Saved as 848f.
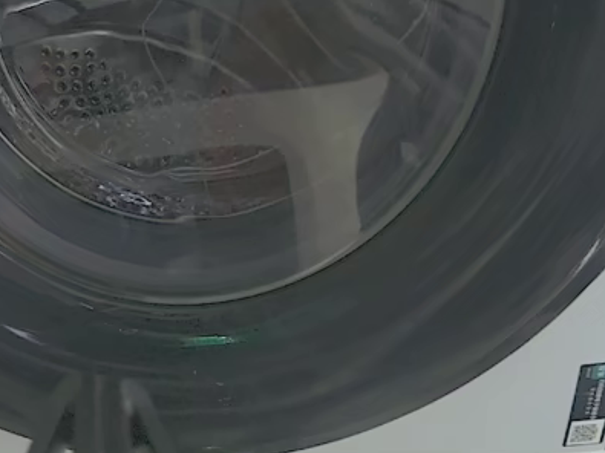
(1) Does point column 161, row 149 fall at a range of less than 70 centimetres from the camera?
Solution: Yep
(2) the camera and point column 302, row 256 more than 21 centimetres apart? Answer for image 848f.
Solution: Yep
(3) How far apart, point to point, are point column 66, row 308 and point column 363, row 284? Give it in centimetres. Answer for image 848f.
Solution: 15.5
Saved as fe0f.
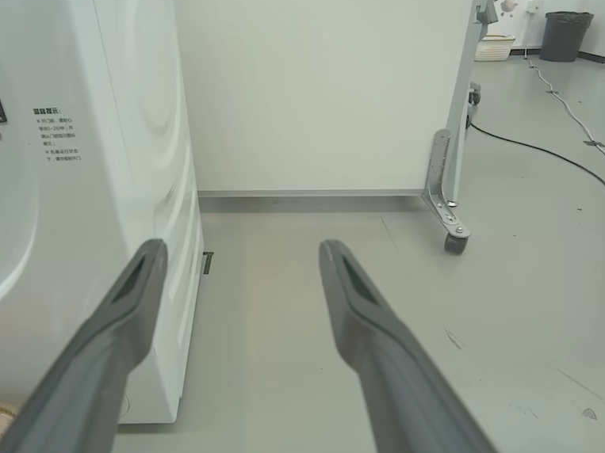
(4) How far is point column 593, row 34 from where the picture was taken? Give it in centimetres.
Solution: 263.4
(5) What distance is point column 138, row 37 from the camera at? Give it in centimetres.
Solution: 38.3
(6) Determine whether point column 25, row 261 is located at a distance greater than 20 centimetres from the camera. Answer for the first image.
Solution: Yep
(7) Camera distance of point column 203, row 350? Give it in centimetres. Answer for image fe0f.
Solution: 65.2
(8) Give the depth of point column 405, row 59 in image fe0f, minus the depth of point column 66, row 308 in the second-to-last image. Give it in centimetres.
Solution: 45.7
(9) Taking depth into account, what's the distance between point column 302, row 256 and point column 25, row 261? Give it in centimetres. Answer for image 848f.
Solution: 14.8
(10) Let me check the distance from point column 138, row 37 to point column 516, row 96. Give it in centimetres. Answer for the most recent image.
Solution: 199.9
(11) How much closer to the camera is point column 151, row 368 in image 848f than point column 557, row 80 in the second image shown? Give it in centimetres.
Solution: 184.2
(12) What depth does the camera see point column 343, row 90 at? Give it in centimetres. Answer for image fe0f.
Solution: 86.2
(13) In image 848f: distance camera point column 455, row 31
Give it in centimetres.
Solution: 38.0
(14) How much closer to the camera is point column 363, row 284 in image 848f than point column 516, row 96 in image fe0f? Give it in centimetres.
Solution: 157.8
